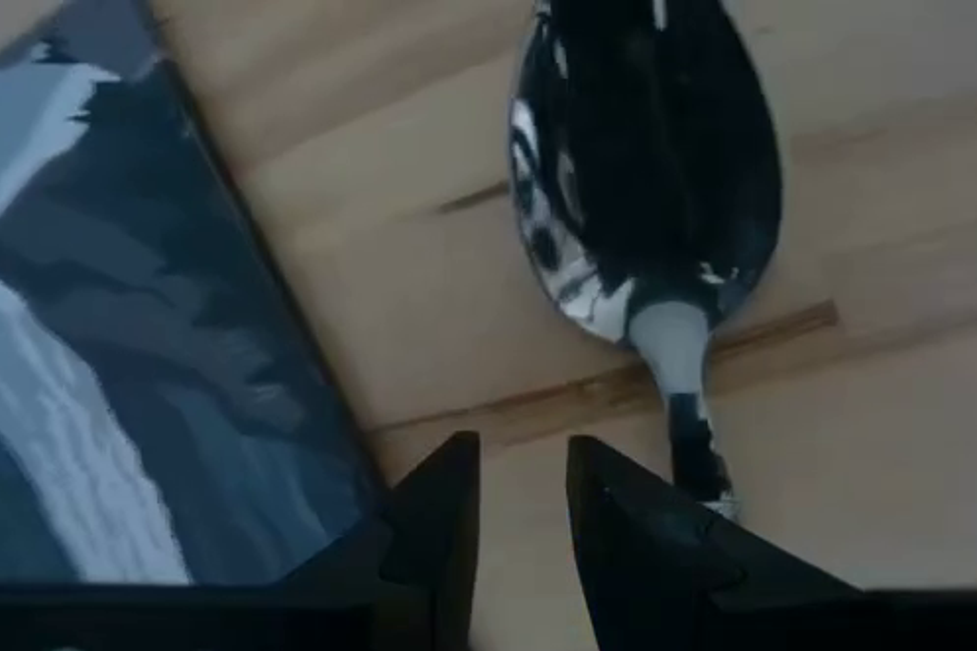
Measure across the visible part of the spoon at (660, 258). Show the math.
True span ≈ 3.6 cm
Edges: (529, 258), (771, 258)
Apparent span = 771 − 529 = 242 px
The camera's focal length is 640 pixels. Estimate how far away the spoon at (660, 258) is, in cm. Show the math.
Distance from the camera = focal length × true span / apparent span = 640 × 3.6 / 242 = 9.5 cm
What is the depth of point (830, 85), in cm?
9.7
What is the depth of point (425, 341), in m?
0.119
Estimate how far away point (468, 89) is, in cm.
10.8
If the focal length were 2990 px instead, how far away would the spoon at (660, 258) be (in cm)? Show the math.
Distance from the camera = focal length × true span / apparent span = 2990 × 3.6 / 242 = 44.5 cm
